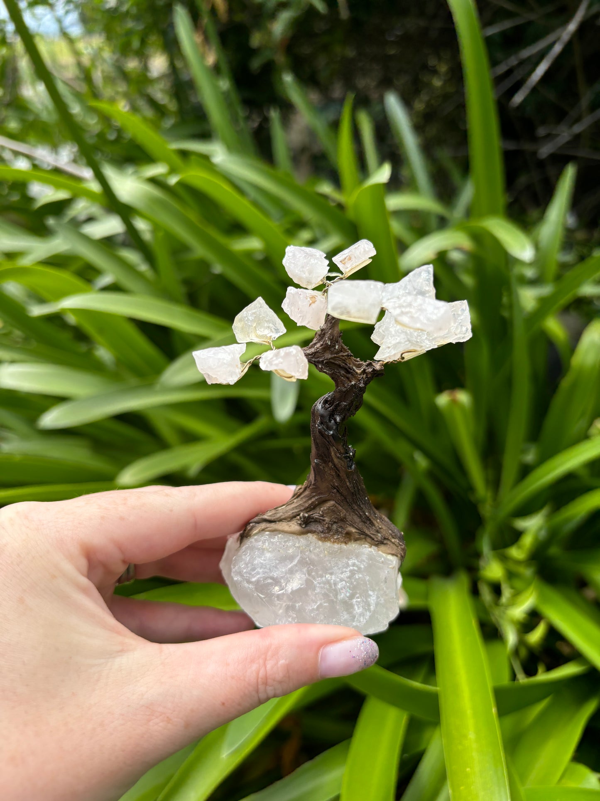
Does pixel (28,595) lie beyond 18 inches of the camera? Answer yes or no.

no

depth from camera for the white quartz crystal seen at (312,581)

21.0 centimeters

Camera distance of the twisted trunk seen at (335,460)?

19.9 centimeters

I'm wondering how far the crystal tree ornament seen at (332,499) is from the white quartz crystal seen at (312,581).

2.7 centimeters

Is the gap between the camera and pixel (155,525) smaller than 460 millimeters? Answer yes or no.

yes

